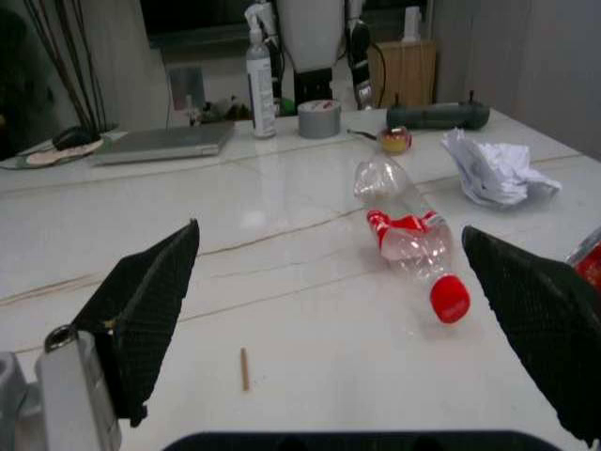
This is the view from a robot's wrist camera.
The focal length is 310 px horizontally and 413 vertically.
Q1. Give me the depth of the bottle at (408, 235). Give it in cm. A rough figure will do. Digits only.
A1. 32

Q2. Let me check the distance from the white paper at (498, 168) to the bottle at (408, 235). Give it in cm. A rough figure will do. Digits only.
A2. 19

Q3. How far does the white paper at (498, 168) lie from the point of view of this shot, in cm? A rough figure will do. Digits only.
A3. 40

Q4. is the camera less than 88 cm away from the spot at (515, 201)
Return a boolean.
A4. True

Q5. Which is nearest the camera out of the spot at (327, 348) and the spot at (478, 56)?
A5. spot at (327, 348)

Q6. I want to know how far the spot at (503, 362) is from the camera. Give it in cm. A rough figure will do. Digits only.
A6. 24

